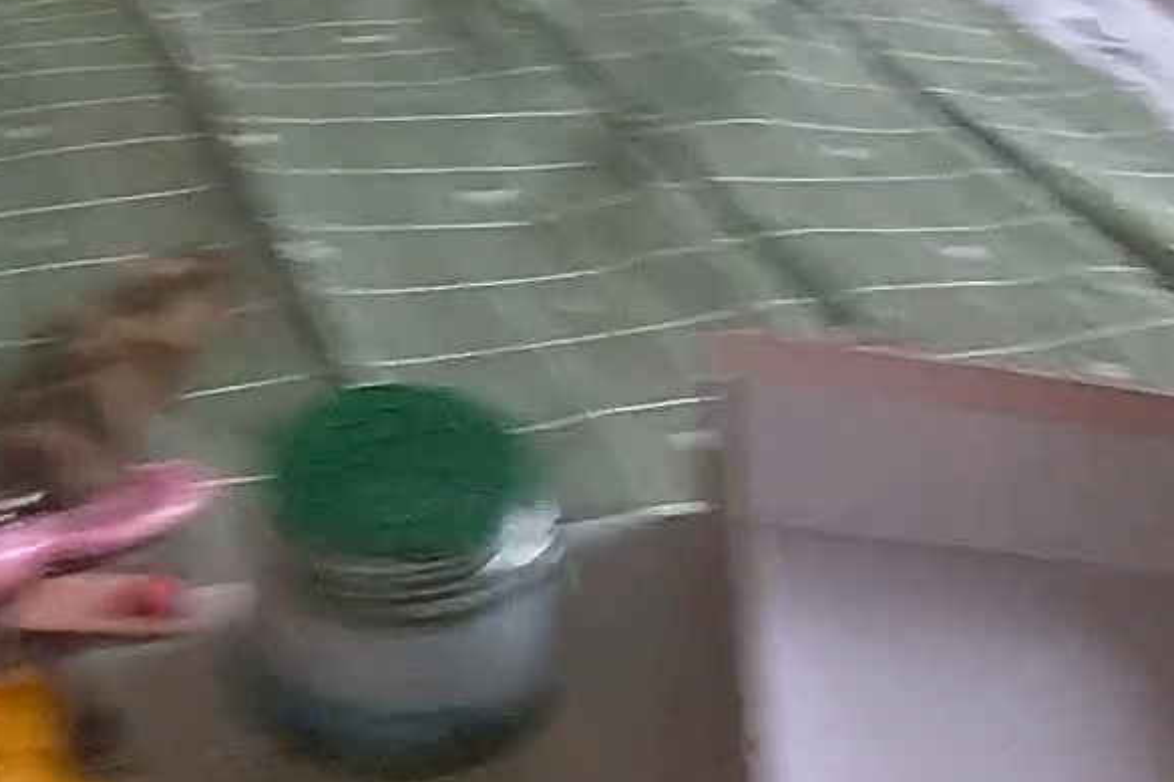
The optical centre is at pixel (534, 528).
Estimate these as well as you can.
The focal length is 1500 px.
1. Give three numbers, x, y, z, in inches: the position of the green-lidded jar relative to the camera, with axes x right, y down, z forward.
(-1.1, 0.7, 13.2)
